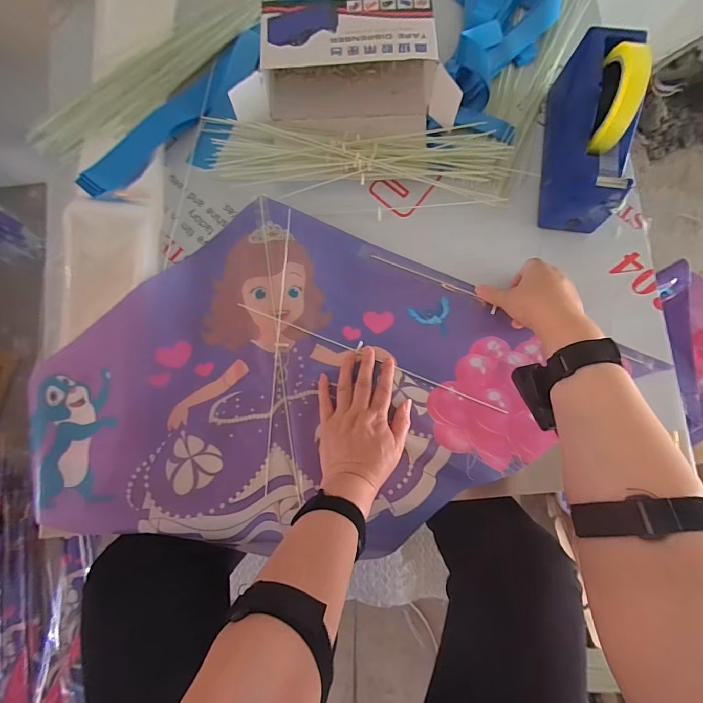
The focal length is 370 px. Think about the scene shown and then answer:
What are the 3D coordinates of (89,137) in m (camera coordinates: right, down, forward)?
(-0.347, -0.283, 0.497)

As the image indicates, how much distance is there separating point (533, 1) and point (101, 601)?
934mm

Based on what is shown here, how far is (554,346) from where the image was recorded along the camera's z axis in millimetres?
355

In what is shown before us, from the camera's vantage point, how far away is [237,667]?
209 mm

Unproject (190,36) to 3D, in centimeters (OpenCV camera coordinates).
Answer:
(-22.8, -44.7, 53.1)

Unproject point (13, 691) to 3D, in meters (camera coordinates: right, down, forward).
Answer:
(-0.726, 0.730, 0.805)

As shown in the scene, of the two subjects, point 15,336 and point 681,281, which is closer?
point 681,281

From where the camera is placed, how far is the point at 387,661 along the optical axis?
2.728 ft

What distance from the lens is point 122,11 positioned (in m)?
0.517

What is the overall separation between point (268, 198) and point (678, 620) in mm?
541

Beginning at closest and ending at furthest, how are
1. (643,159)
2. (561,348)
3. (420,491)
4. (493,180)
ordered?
(561,348), (420,491), (493,180), (643,159)

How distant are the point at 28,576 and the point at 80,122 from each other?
0.946 metres

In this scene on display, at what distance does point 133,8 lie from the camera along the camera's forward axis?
0.519 m

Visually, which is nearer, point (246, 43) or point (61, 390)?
point (61, 390)

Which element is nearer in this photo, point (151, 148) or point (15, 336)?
point (151, 148)

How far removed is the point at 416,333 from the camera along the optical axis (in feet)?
1.572

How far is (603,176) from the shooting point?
39.6cm

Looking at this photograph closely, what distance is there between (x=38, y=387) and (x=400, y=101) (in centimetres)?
60.2

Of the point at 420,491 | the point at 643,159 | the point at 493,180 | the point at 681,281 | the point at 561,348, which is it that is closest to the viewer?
the point at 561,348

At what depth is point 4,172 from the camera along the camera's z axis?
3.372ft

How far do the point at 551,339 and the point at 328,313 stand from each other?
25.6 cm

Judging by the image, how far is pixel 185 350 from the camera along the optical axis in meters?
0.474

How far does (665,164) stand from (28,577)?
1818mm
